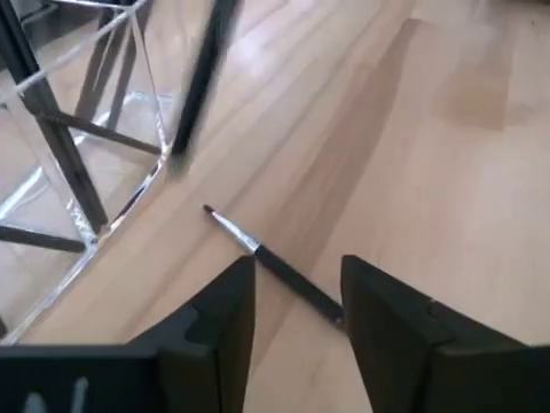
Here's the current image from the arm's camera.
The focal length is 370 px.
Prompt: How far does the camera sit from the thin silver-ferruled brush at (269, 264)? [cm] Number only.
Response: 16.0

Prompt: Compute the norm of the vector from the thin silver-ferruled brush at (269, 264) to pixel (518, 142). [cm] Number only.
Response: 17.0

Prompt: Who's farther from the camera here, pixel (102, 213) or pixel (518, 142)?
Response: pixel (518, 142)

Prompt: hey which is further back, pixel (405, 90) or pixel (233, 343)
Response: pixel (405, 90)

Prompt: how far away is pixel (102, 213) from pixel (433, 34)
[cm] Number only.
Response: 30.2

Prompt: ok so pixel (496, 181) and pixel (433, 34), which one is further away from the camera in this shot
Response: pixel (433, 34)

